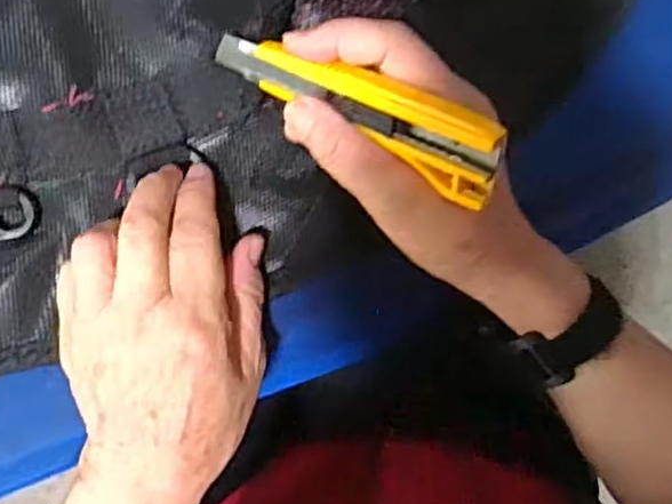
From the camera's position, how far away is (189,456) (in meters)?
0.33

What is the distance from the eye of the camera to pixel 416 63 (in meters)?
0.31

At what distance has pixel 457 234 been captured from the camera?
323 mm

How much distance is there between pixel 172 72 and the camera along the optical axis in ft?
1.20

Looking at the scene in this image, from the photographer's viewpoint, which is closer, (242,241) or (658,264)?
(242,241)

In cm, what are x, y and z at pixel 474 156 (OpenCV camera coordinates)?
(5.9, -4.1, 30.2)

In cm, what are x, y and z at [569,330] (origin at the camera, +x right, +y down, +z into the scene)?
(11.6, 3.9, 35.2)

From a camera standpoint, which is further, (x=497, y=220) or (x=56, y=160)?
(x=56, y=160)

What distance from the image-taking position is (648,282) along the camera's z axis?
3.860 feet

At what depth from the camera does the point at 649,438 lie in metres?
0.37

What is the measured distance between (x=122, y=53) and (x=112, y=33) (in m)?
0.01

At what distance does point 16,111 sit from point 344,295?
217 mm

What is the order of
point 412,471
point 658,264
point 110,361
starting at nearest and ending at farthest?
point 110,361
point 412,471
point 658,264

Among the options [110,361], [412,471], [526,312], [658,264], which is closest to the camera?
[110,361]

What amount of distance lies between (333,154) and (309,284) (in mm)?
150

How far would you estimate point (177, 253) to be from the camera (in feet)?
1.08

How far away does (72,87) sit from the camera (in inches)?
14.12

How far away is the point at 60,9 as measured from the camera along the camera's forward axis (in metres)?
0.36

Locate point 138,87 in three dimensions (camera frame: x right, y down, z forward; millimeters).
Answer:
(-101, -84, 366)

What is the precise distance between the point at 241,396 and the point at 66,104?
0.17 meters

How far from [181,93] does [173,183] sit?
52mm

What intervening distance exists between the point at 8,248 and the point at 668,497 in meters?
0.36
